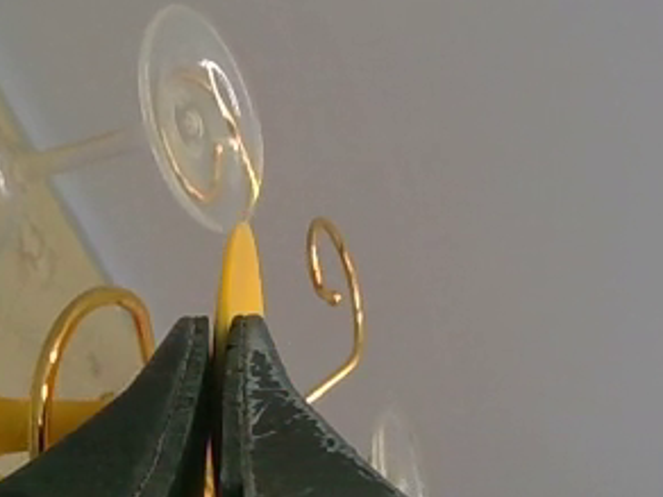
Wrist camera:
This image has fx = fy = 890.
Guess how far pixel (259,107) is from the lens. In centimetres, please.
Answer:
71.1
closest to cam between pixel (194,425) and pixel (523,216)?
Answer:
pixel (194,425)
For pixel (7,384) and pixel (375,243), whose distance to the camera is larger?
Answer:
pixel (375,243)
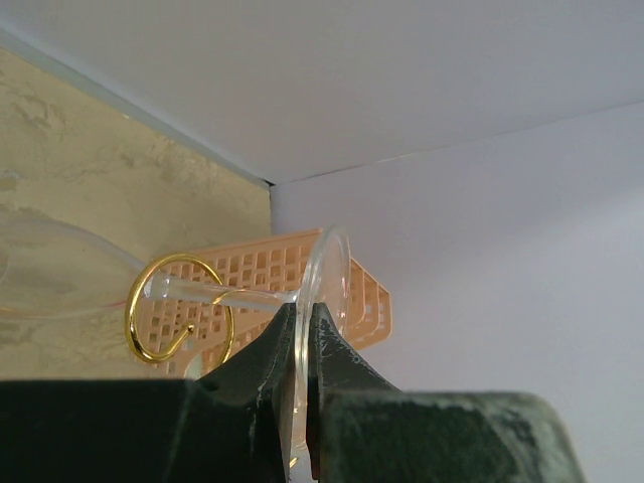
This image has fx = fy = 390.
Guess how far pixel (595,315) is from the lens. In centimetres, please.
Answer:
70.6
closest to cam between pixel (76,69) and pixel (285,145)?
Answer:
pixel (76,69)
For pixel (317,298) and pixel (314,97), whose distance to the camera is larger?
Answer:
pixel (314,97)
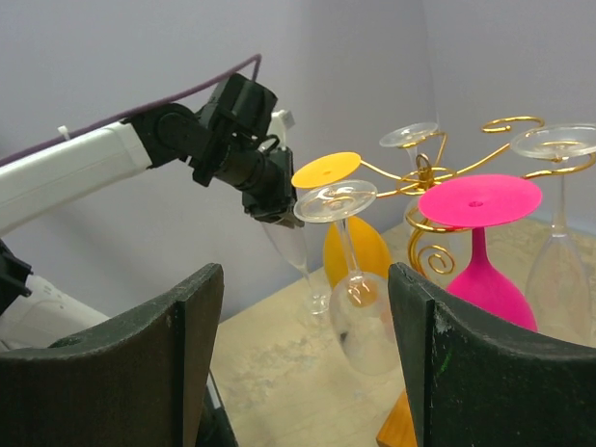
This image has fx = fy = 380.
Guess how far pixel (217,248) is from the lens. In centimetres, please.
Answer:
81.2
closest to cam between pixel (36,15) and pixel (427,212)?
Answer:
pixel (427,212)
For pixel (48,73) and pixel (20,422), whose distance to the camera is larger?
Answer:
pixel (48,73)
